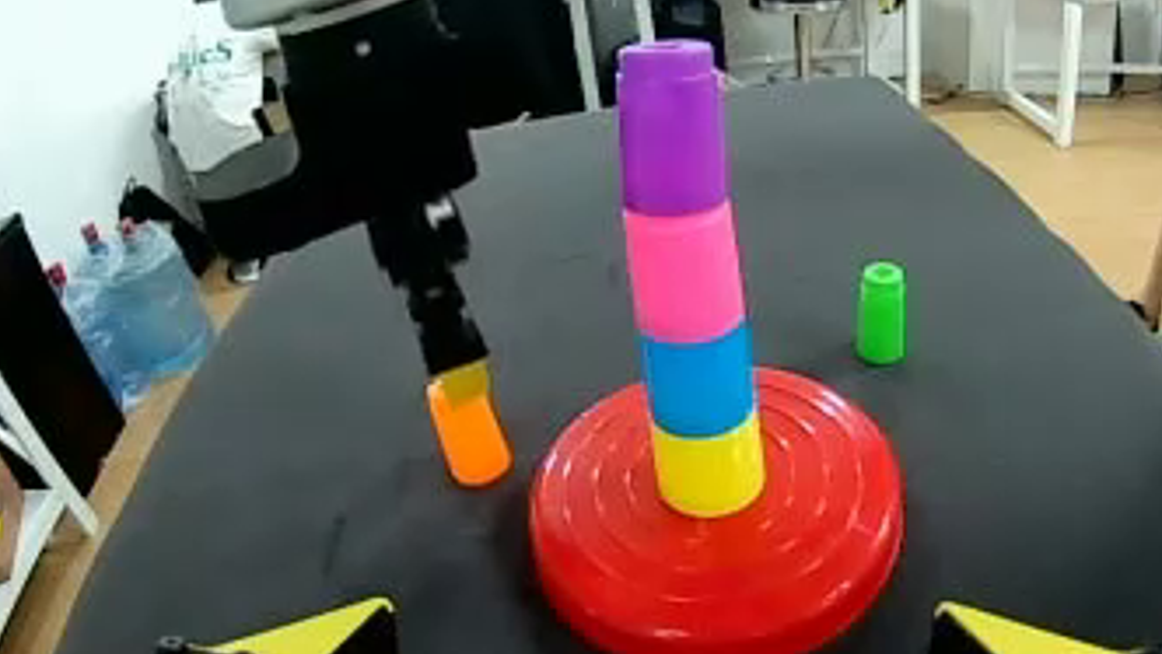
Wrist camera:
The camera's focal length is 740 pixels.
Input: If a spotlight sweeping sideways lit the pink cylinder at column 684, row 274 first and then the green cylinder at column 880, row 337, which way was it moving, left or right? Return JSON.
Output: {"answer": "right"}
Input: To push the green cylinder at column 880, row 337 away from the pink cylinder at column 684, row 274, should I put my hand on the right or left side of the green cylinder at column 880, row 337, as seen from the camera? Return JSON.
Output: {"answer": "left"}
Input: If the green cylinder at column 880, row 337 were picked up and set down right beside the purple cylinder at column 670, row 82, would it have moved mostly away from the camera or toward the camera? Return JSON.
Output: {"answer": "toward the camera"}
Input: When a scanner sweeps this picture from top to bottom, does it reach the purple cylinder at column 670, row 82 earlier than the pink cylinder at column 684, row 274? Return JSON.
Output: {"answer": "yes"}
Input: If a cord tied at the lens exactly reached the green cylinder at column 880, row 337, would it be too short for the purple cylinder at column 670, row 82? Return JSON.
Output: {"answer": "no"}
